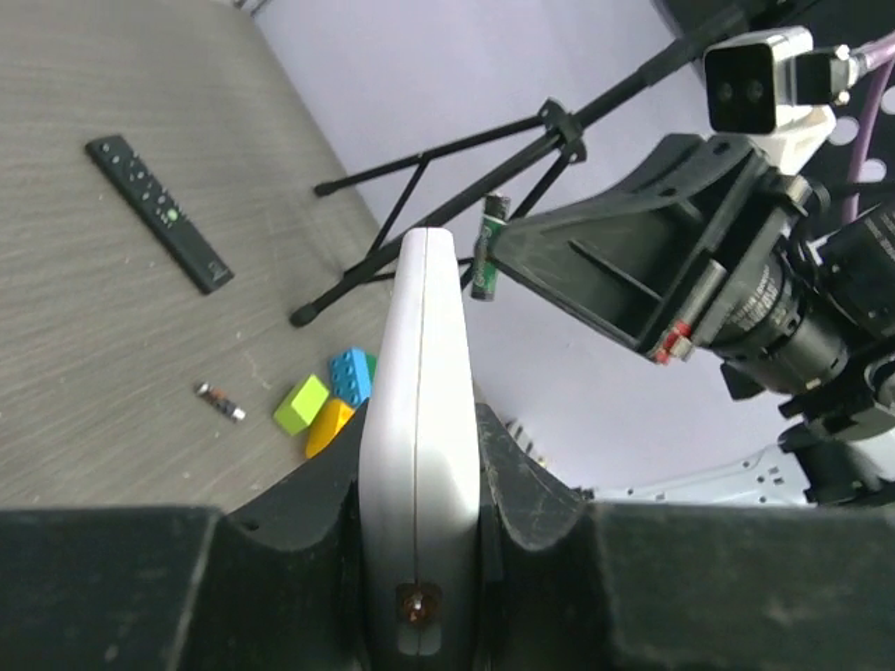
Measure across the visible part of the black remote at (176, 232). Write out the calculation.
Physical span: about 14.9 cm
Opposite edges: (100, 139), (220, 286)
Apparent span = sqrt((220 - 100)^2 + (286 - 139)^2) = 190 px
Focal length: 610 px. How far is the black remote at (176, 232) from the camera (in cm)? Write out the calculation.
Depth = focal length * physical span / apparent span = 610 * 14.9 / 190 = 47.8 cm
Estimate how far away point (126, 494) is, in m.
0.383
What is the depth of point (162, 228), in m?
0.501
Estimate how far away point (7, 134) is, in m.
0.435
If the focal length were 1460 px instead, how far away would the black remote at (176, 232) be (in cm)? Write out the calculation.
Depth = focal length * physical span / apparent span = 1460 * 14.9 / 190 = 114.5 cm
